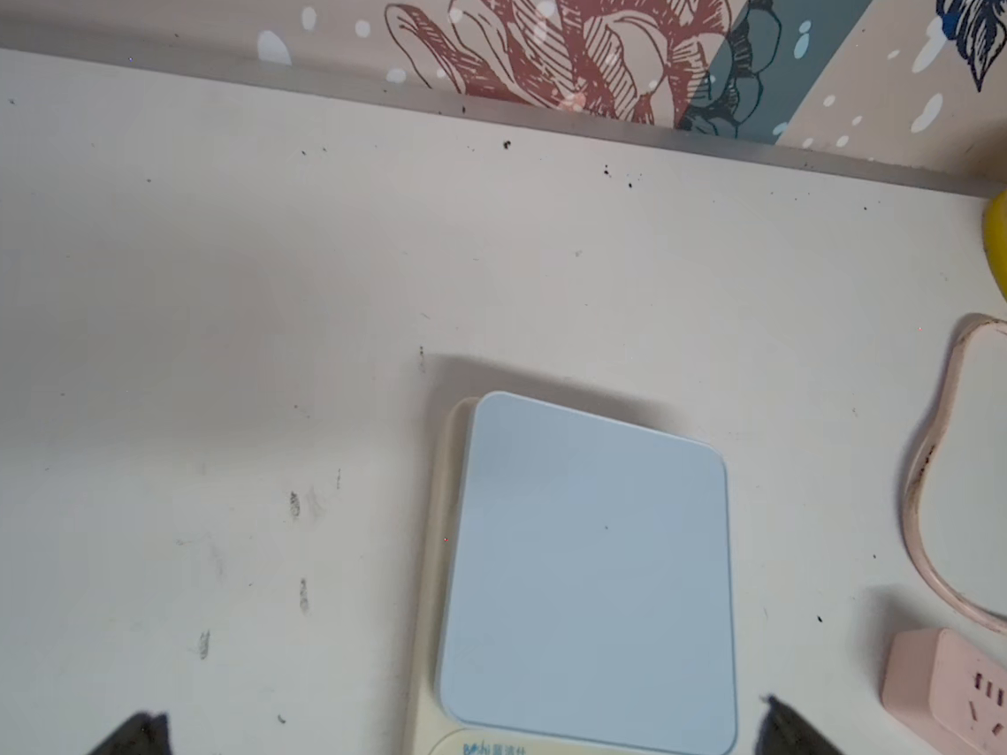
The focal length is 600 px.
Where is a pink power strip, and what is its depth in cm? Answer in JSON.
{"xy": [995, 727], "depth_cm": 27.7}
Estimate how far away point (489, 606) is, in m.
0.23
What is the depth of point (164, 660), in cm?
22.6
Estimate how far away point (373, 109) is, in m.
0.34
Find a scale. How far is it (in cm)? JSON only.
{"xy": [570, 734], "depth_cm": 22.9}
